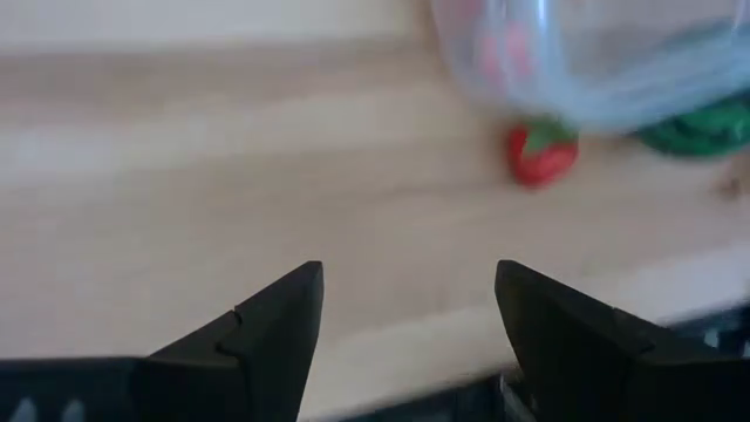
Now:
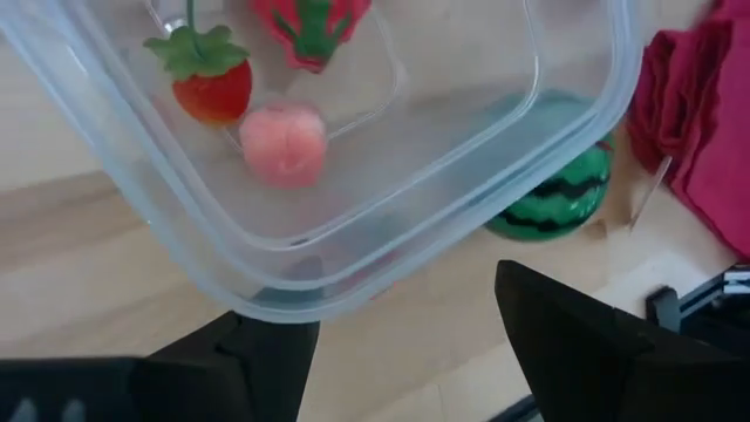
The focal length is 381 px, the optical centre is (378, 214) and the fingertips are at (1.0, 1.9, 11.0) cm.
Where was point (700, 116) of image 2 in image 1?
out of view
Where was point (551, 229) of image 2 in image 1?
[721, 141]
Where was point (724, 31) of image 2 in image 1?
out of view
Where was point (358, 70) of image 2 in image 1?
out of view
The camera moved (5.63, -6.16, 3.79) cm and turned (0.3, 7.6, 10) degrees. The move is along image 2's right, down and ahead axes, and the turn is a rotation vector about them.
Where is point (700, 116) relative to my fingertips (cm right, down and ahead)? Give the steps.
Same point in image 1: out of view, so can't triangulate
Depth ≈ 19.4 cm
Right of the camera ≈ 16.7 cm
Down from the camera ≈ -5.1 cm
From the fingertips = (right, down, depth) - fingertips = (16.7, -5.1, 19.4) - (1.0, 1.9, 11.0) = (15.7, -7.0, 8.4) cm
Between the fingers? no
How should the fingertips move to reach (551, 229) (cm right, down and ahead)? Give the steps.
Same point in image 1: (721, 141)
Lens distortion: small
Corrected for the turn = (721, 141) rotated by (-0.3, -7.6, -10) degrees = (623, 101)
Disparity in y = 101 - 229 = -128 px
Pixels from centre = 101 - 214 = -113 px
Depth = (focal length × move down - pixels from centre × move ahead) / disparity = (381 × (-6.16) - (-113) × 3.79) / (-128) = (-2346.96 - (-428.27)) / (-128) = -1918.69 / (-128) = 15.0 cm
Right of the camera = (x - centre x) × depth / focal length = (551 - 378) × 15.0 / 381 = 6.8 cm
Down from the camera = (y - centre y) × depth / focal length = (229 - 214) × 15.0 / 381 = 0.6 cm
From the fingertips = (right, down, depth) - fingertips = (6.8, 0.6, 15.0) - (1.0, 1.9, 11.0) = (5.8, -1.3, 4.0) cm
Between the fingers? no
